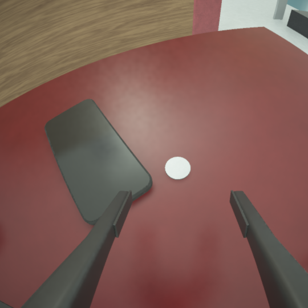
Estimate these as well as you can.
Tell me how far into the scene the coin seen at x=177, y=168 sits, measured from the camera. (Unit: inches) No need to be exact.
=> I'd estimate 7in.
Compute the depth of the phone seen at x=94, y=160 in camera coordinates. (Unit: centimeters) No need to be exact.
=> Close to 19cm.
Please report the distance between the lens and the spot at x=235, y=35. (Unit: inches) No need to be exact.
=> Its depth is about 13in.
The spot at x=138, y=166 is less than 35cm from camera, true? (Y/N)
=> Y
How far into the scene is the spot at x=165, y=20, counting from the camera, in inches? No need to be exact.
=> Estimated at 24in.
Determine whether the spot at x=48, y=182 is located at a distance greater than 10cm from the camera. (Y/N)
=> Y
